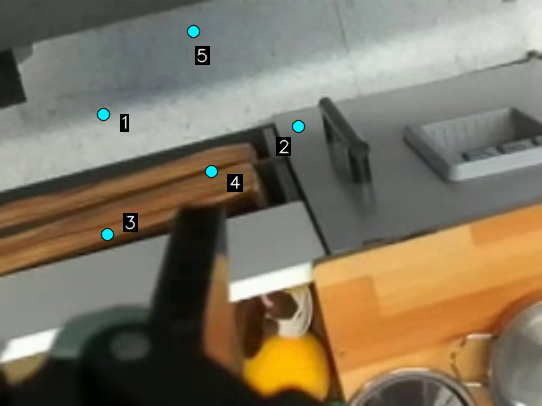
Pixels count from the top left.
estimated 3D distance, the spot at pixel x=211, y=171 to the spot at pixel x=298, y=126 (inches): 4.2
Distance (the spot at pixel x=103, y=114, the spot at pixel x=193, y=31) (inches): 5.6
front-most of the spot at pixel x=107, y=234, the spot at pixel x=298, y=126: spot at pixel x=107, y=234
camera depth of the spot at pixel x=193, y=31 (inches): 45.9
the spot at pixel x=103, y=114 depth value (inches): 46.8
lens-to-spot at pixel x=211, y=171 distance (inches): 40.9
